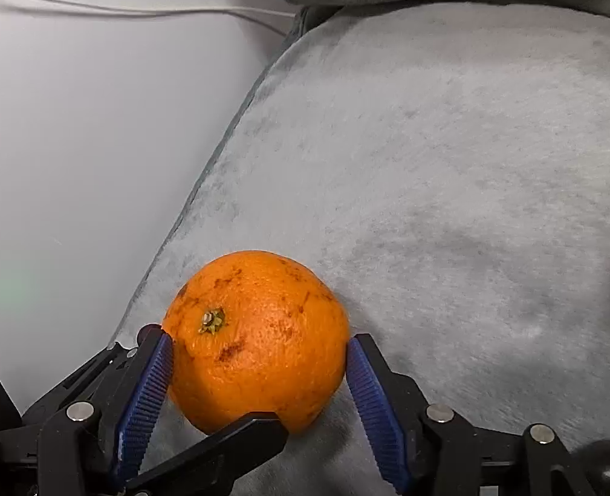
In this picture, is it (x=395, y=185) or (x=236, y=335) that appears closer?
(x=236, y=335)

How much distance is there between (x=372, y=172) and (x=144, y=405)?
0.158 meters

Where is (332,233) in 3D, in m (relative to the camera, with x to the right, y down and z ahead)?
(0.015, -0.007, 0.195)

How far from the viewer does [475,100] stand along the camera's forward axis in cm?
16.8

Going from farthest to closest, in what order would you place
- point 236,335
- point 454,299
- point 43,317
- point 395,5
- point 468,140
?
point 43,317
point 395,5
point 468,140
point 454,299
point 236,335

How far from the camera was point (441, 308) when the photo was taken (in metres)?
0.145

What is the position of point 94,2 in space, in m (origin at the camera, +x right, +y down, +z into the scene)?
(-0.149, -0.184, 0.198)

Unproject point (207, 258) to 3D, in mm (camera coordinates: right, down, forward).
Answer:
(-67, 7, 251)

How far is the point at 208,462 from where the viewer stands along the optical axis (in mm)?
96

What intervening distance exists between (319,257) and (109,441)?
0.145 meters

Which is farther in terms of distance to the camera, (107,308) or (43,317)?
(107,308)

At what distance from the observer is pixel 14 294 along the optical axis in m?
0.231

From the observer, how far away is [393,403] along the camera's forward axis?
8.2cm

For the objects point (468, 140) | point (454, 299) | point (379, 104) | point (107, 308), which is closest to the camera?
point (454, 299)

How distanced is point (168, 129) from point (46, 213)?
0.392 ft

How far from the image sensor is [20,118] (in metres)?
0.197

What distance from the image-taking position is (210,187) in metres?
0.287

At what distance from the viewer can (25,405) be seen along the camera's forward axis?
0.851 feet

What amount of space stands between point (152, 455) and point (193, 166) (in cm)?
23.1

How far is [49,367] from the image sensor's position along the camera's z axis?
0.270 meters

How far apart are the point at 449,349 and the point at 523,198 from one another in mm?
70

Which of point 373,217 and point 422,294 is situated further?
point 373,217

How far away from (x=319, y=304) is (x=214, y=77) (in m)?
0.243
